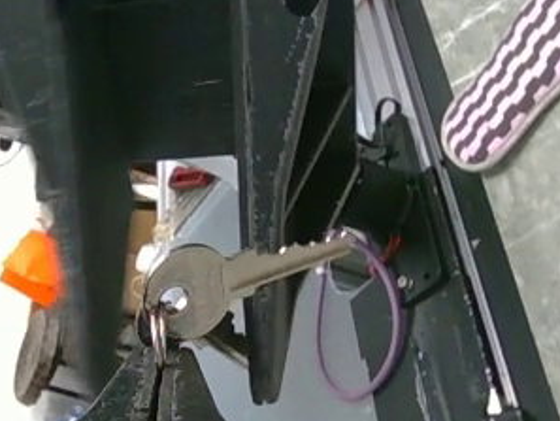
Depth reading at the point at (189, 33)? Report lengths in cm. Format: JSON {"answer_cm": 17.9}
Depth reading at the point at (534, 384)? Report lengths in cm. Format: JSON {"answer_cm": 52.0}
Depth reading at the point at (127, 10)? Report lengths in cm. Format: JSON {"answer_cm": 17.3}
Depth reading at the point at (142, 404)? Report lengths in cm. Format: JSON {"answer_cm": 10.4}
Depth reading at the point at (430, 191)? Report lengths in cm. Format: JSON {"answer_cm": 67.1}
Depth reading at the point at (451, 178)? Report lengths in cm. Format: JSON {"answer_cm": 66.1}
